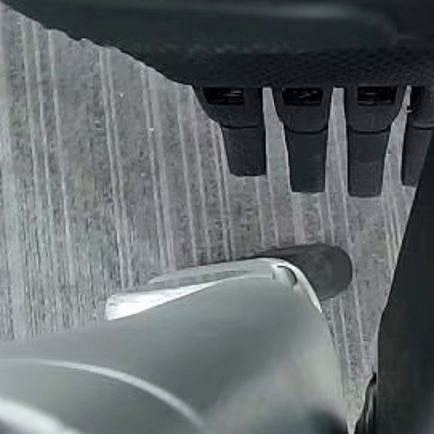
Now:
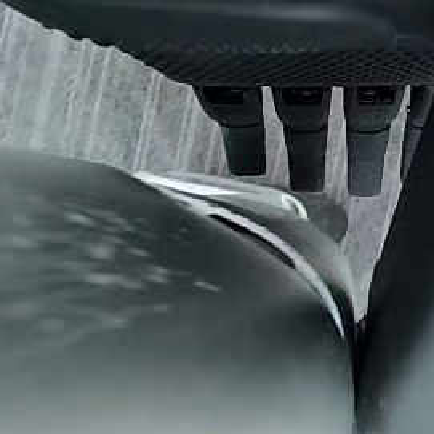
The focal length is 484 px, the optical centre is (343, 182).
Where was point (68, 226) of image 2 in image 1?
moved
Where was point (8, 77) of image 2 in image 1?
out of view
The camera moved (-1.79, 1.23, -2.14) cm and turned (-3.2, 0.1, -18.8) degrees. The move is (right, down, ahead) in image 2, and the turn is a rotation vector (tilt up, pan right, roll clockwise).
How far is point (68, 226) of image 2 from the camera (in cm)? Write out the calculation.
Match in image 1: it moved, so can't triangulate
Estimated depth ≈ 6.6 cm
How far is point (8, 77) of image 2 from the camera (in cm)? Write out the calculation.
Match in image 1: out of view, so can't triangulate
Estimated depth ≈ 51.9 cm
